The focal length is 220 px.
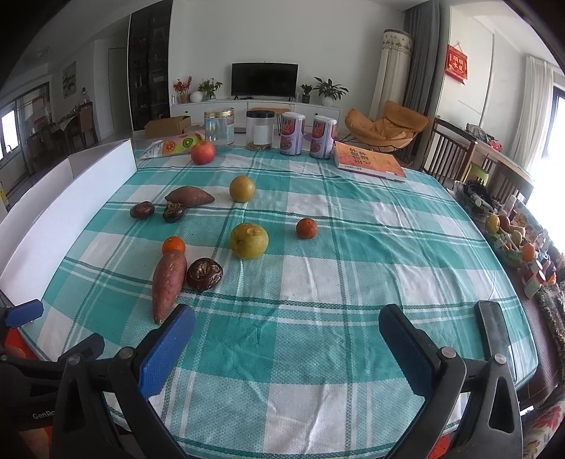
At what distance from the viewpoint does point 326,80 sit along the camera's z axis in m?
2.228

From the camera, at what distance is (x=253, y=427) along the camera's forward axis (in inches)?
5.59

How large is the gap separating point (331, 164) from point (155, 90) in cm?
330.7

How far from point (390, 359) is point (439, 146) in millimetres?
2367

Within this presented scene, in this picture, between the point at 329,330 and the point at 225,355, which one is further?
the point at 329,330

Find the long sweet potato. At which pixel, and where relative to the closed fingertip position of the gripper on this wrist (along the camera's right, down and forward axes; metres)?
(167, 284), offset (-0.133, 0.010, 0.086)

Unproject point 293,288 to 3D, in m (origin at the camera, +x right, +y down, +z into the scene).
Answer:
(0.010, 0.056, 0.264)

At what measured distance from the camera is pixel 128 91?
6.796 ft

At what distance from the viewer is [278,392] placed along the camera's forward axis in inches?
6.76

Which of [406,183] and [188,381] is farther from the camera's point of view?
[406,183]

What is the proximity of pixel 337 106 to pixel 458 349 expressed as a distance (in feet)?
9.927

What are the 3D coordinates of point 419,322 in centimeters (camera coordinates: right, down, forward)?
(17.5, 10.4, 23.2)

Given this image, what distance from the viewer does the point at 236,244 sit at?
273 mm

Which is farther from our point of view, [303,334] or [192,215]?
[192,215]

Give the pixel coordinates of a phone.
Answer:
(494,330)

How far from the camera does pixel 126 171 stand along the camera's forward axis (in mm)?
433

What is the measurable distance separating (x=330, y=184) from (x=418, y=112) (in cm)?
235.4

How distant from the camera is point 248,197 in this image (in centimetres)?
38.3

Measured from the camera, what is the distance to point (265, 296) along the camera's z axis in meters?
0.252
